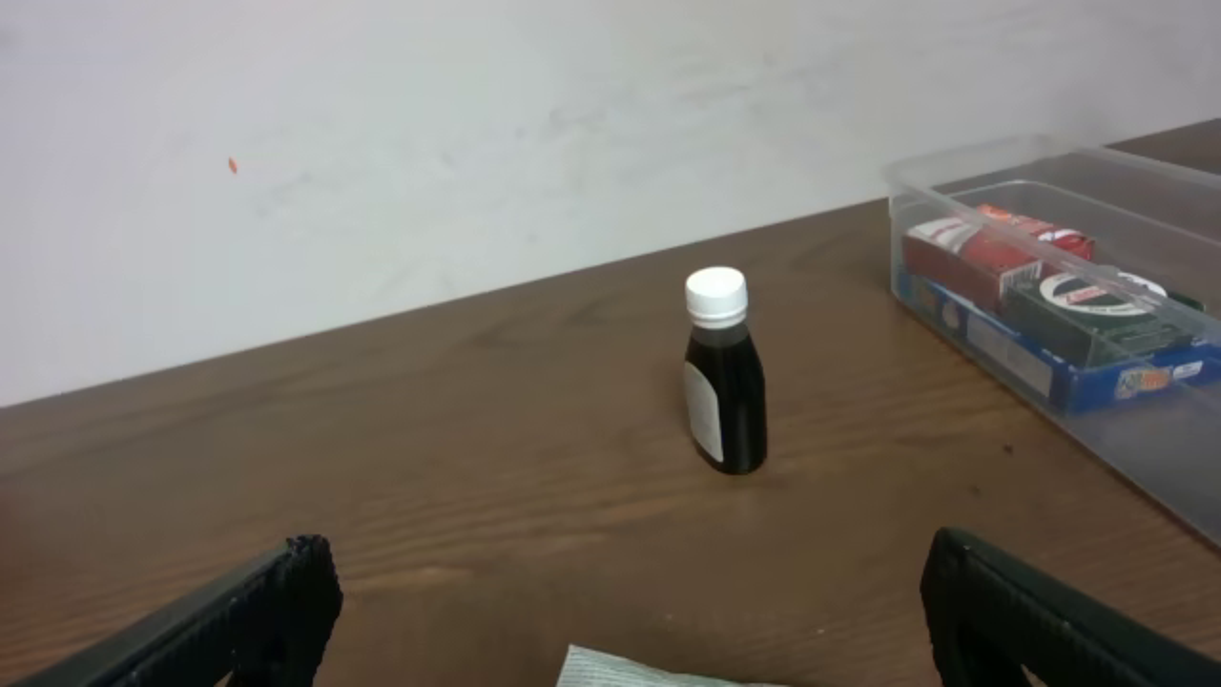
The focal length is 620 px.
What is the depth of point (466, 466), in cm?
39.1
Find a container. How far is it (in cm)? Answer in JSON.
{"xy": [1166, 464], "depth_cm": 27.3}
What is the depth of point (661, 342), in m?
0.479
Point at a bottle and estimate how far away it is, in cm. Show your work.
Position in the image: (725, 374)
Endpoints: (684, 373), (762, 367)
Size in pixels = √((762 - 684)² + (373 - 367)²) = 78 px
Real size ≈ 4.0 cm
Distance = focal length × real size / size in pixels = 620 × 4.0 / 78 = 31.8 cm
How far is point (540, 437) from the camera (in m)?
0.403
